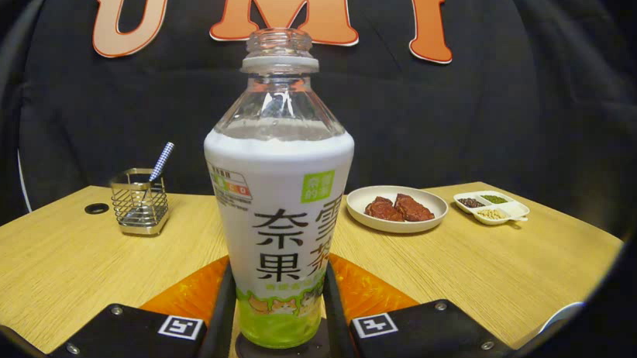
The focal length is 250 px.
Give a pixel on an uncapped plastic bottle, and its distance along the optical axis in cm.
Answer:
(278, 202), 8.3 cm

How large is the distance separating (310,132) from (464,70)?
77.5cm

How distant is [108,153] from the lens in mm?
483

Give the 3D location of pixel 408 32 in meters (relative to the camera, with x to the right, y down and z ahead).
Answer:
(0.260, -0.428, 0.536)

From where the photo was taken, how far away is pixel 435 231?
380 mm

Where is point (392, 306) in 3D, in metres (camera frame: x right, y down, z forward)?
(0.034, 0.064, 0.094)

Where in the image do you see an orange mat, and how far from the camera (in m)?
(359, 288), 0.112 m

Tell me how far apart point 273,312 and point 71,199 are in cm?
56.6

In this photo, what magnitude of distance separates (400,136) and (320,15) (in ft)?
1.27

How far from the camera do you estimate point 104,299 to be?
6.17 inches

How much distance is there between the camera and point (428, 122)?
0.62m

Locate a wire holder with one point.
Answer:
(139, 202)

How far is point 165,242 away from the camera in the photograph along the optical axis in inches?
11.70

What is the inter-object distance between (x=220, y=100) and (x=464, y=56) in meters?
0.72

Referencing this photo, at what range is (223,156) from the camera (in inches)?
3.05

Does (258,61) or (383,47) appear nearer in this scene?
(258,61)

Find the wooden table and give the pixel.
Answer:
[49,265]

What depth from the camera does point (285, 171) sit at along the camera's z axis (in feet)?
0.25

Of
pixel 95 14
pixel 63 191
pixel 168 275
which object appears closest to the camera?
pixel 168 275

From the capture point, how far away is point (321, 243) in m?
0.10

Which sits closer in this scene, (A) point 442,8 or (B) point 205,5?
(B) point 205,5

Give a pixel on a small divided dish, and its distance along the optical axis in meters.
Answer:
(490, 206), 0.437 meters
